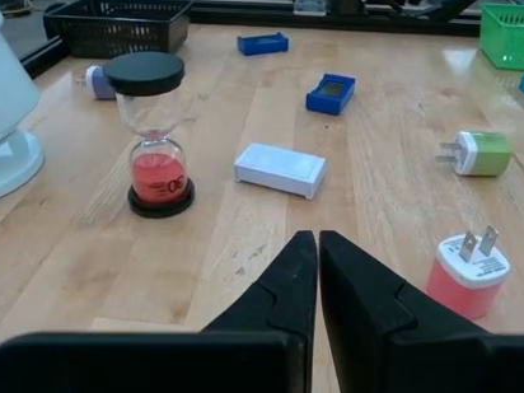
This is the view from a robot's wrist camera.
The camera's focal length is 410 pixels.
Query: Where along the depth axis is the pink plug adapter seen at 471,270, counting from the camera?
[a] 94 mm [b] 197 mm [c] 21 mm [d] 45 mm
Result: b
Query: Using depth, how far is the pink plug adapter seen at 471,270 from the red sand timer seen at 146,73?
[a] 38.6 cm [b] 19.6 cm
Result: b
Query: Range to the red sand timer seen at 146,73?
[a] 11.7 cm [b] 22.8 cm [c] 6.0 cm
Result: b
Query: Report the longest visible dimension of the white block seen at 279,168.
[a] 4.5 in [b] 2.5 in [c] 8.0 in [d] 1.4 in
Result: b
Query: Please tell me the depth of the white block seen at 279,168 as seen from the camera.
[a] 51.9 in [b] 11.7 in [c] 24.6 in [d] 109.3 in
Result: b
